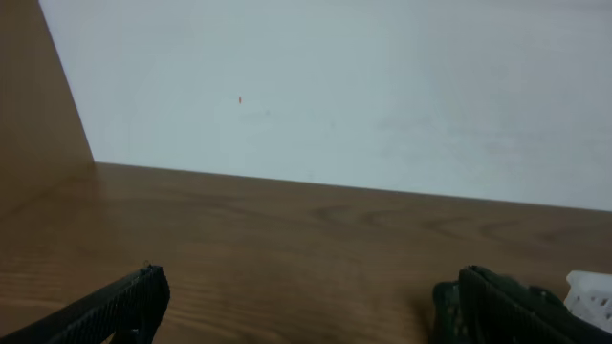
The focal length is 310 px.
<question>How far does the TCP still need to travel forward to reach the level of the white basket at (589, 296)?</question>
<answer>174 millimeters</answer>
<question>Tell me if the white basket at (589, 296) is further right than the fingers.</question>
<answer>yes</answer>
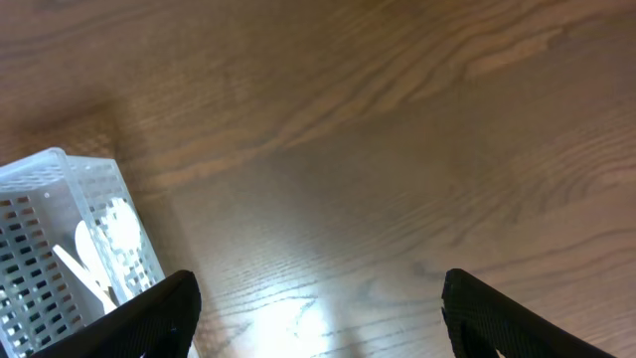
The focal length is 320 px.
<question>How far does the TCP still need to travel forward to reach the level of the white basket at (36, 291)?</question>
<answer>182 millimeters</answer>
<question>Tell me if the white basket at (36, 291) is further right than the fingers.</question>
<answer>no</answer>
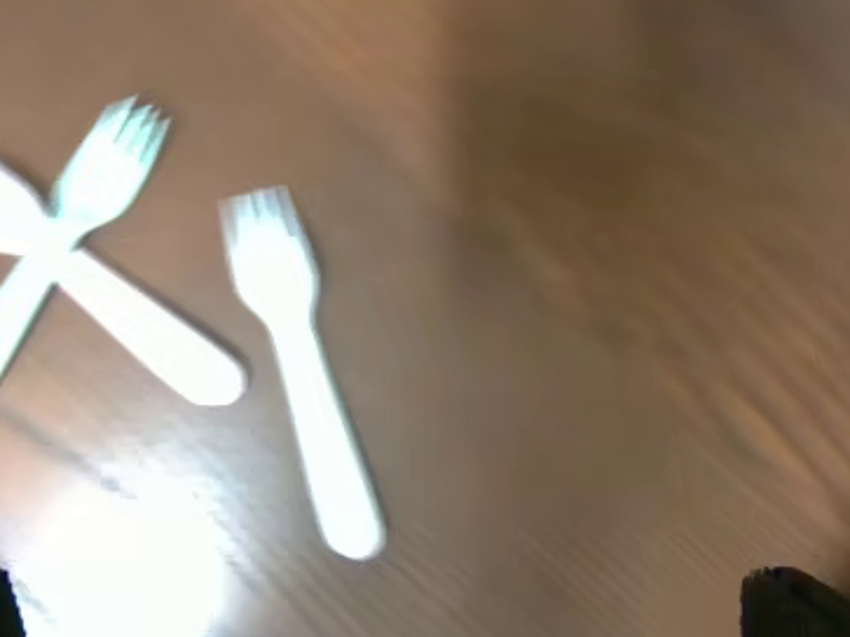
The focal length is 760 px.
<question>How far does the TCP still need to travel forward to reach the level of the fork at (277, 279)?</question>
<answer>225 millimeters</answer>
<question>Tell me if the fork at (277, 279) is further right than the fingers.</question>
<answer>no</answer>
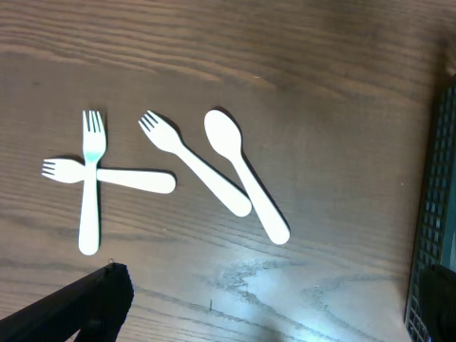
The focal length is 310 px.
<question>How far does the TCP still need to travel forward to reach the level of the fork at (93, 137)?</question>
<answer>257 millimeters</answer>
<question>Tell me if the white spoon at (224, 136) is further right than the fingers.</question>
<answer>no</answer>
